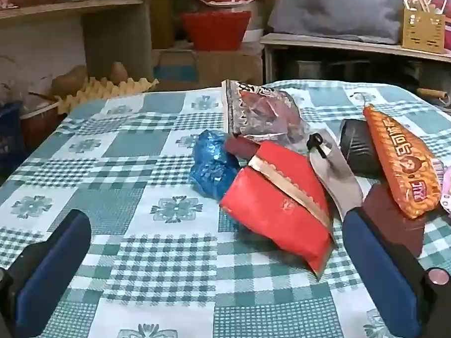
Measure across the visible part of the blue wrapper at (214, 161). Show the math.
Real size ≈ 5.2 cm
Opposite edges: (198, 190), (224, 144)
Size in the image = √((224 - 198)² + (190 - 144)²) = 53 px
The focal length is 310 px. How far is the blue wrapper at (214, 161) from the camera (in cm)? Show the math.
Depth = focal length × real size / size in the image = 310 × 5.2 / 53 = 30.4 cm
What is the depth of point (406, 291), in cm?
6.1
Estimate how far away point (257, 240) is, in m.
0.237
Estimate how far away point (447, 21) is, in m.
0.984
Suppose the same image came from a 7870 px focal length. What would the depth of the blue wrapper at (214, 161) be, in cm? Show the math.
Depth = focal length × real size / size in the image = 7870 × 5.2 / 53 = 772.2 cm
